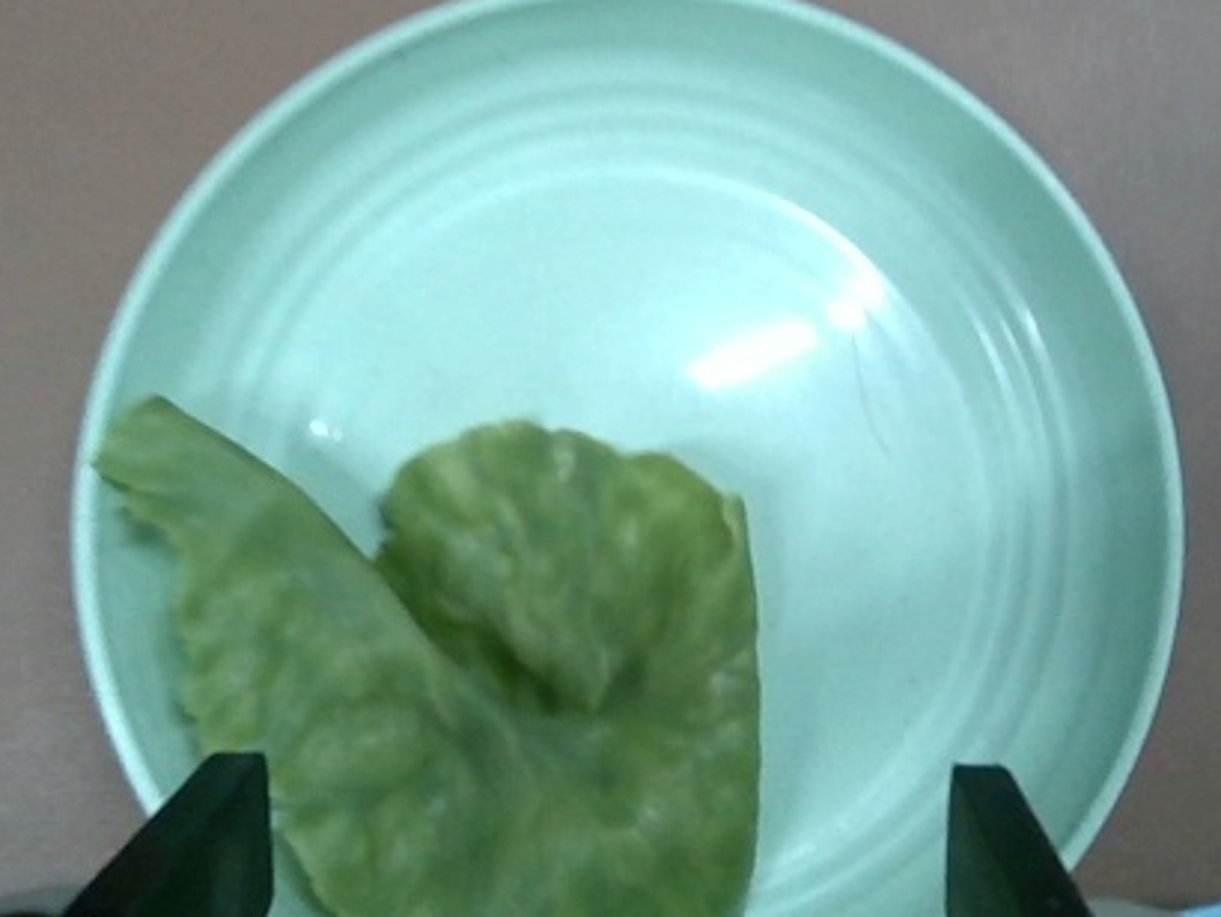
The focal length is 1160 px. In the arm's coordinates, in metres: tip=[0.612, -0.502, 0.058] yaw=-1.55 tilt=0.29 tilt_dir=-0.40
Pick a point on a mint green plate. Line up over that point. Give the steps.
Mint green plate: pixel (689, 218)
Going straight down, the gripper lands at: (594, 762)
Offset right in the picture: about 0.021 m
Offset up in the picture: about 0.111 m
Picture right, in the arm's axes = (cos(yaw), sin(yaw)) = (cos(-1.55), sin(-1.55)) = (0.021, -1.000)
Picture up, in the arm's axes = (-sin(yaw), cos(yaw)) = (1.000, 0.021)
Move = offset right * picture right + offset up * picture up = 0.021 * (0.021, -1.000) + 0.111 * (1.000, 0.021) = (0.111, -0.019) m
Goal = tip + move = (0.612, -0.502) + (0.111, -0.019) = (0.723, -0.521) m
Length of the move = sqrt(0.111^2 + (-0.019)^2) = 0.113 m
Already lined up (within 0.02 m)? 0.113 >= 0.02, so no
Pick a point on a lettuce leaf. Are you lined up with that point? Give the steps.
Lettuce leaf: pixel (504, 710)
Going straight down, the gripper lands at: (594, 762)
Offset right in the picture: about -0.017 m
Offset up in the picture: about 0.009 m
Picture right, in the arm's axes = (cos(yaw), sin(yaw)) = (cos(-1.55), sin(-1.55)) = (0.021, -1.000)
Picture up, in the arm's axes = (-sin(yaw), cos(yaw)) = (1.000, 0.021)
Move = offset right * picture right + offset up * picture up = -0.017 * (0.021, -1.000) + 0.009 * (1.000, 0.021) = (0.009, 0.017) m
Goal = tip + move = (0.612, -0.502) + (0.009, 0.017) = (0.621, -0.485) m
Length of the move = sqrt(0.009^2 + 0.017^2) = 0.019 m
Lined up (within 0.02 m)? 0.019 < 0.02, so yes
